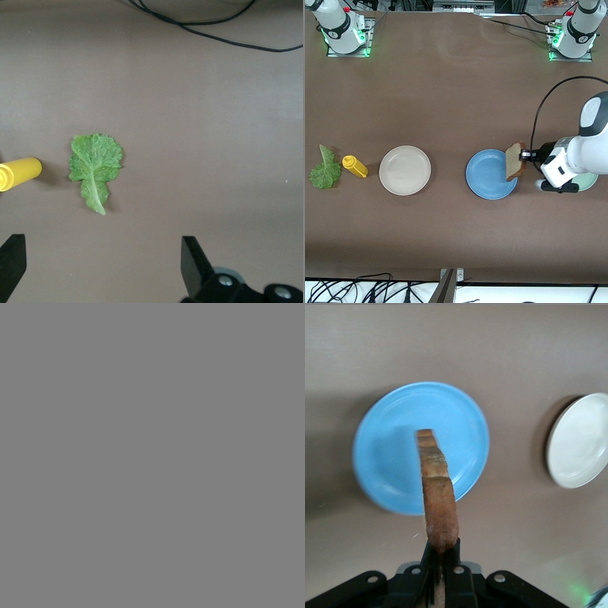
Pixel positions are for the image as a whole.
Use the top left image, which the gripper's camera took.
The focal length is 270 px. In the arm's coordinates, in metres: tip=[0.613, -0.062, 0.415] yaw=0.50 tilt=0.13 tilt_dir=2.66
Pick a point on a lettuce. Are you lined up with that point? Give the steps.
Lettuce: pixel (95, 168)
Where the gripper would land: (131, 171)
Offset right in the image: about -0.073 m
Offset up in the image: about 0.010 m
Image right, in the arm's axes = (cos(yaw), sin(yaw)) = (cos(0.50), sin(0.50)) = (0.878, 0.479)
Image up, in the arm's axes = (-sin(yaw), cos(yaw)) = (-0.479, 0.878)
Move = offset right * image right + offset up * image up = -0.073 * (0.878, 0.479) + 0.010 * (-0.479, 0.878) = (-0.069, -0.026) m
Target = tip + move = (0.613, -0.062) + (-0.069, -0.026) = (0.544, -0.088) m
Length of the move = sqrt((-0.069)^2 + (-0.026)^2) = 0.074 m
Lined up (within 0.02 m)? 0.074 >= 0.02, so no
